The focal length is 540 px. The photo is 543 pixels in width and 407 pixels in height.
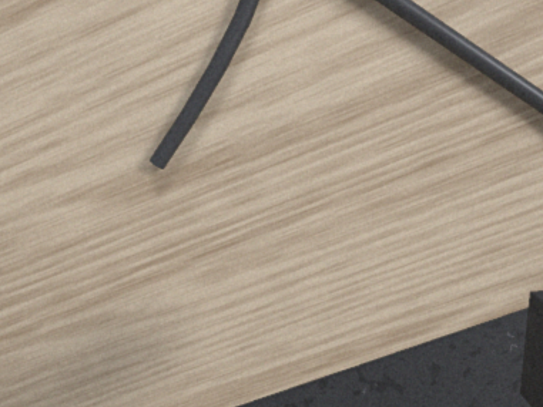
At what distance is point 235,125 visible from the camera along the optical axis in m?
0.183

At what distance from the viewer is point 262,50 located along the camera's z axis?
176 mm

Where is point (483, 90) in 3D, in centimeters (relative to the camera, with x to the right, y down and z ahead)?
(6.9, -3.7, 18.1)

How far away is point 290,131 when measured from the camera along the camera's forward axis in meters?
0.183

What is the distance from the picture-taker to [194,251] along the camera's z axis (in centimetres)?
19.5

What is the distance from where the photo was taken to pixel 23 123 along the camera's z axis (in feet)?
0.593

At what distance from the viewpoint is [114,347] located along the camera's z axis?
20.5 centimetres

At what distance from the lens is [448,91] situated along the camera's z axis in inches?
7.12

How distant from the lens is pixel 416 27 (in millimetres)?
172

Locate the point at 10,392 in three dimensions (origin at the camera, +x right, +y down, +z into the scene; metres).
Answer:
(-0.104, 0.075, 0.209)

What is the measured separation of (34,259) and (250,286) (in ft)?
0.261

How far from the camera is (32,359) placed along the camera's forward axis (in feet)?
0.675

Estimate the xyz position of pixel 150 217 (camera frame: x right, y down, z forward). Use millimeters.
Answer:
(-43, 5, 191)
